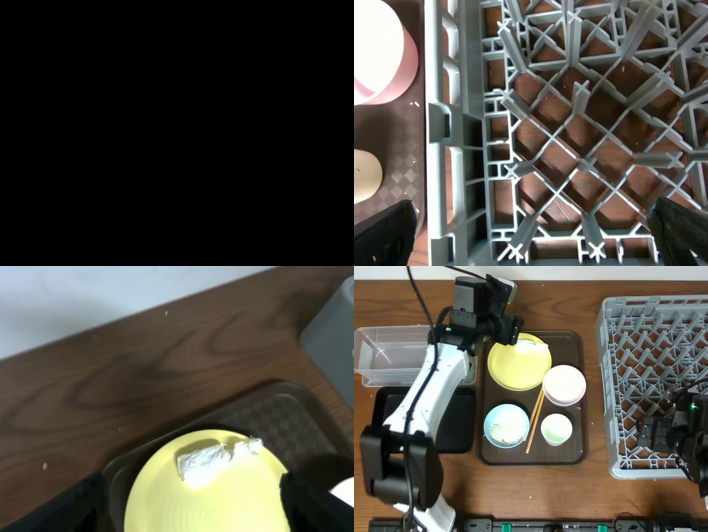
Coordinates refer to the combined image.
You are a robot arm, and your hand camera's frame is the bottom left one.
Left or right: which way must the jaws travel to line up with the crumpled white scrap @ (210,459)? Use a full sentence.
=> With respect to the fingers, the crumpled white scrap @ (210,459) is located on the right.
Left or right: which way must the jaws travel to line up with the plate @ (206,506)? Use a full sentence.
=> With respect to the fingers, the plate @ (206,506) is located on the right.
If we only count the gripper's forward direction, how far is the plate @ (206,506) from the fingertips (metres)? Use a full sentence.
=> The axial distance from the jaws to the plate @ (206,506) is 0.113 m.
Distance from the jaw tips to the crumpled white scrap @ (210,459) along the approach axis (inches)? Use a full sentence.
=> Projected onto the approach axis, the distance from the fingertips to the crumpled white scrap @ (210,459) comes to 5.4 in.
